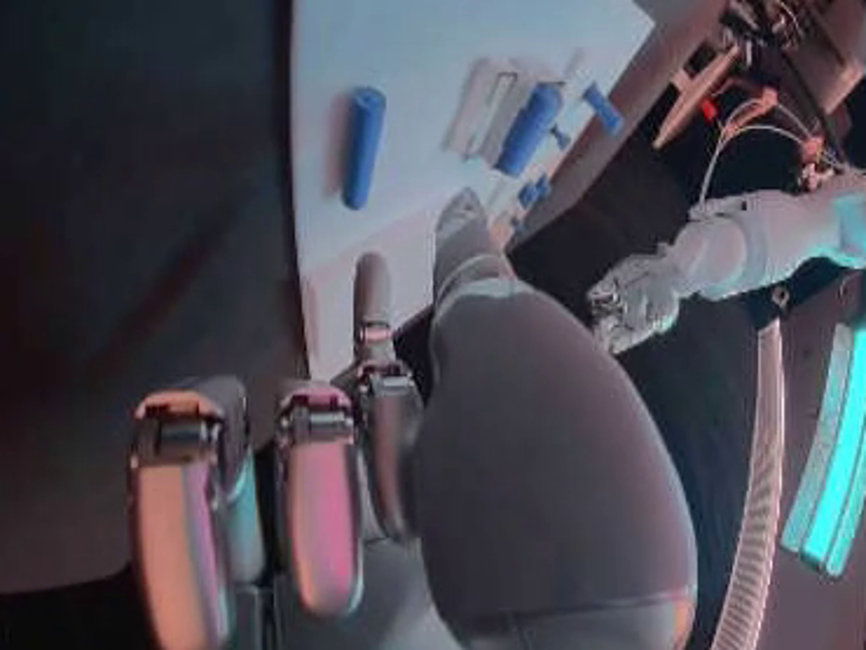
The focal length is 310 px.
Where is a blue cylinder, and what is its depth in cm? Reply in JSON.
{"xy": [366, 106], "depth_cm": 10.9}
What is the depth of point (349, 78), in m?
0.108
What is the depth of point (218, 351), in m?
0.177
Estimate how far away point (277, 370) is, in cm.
26.1
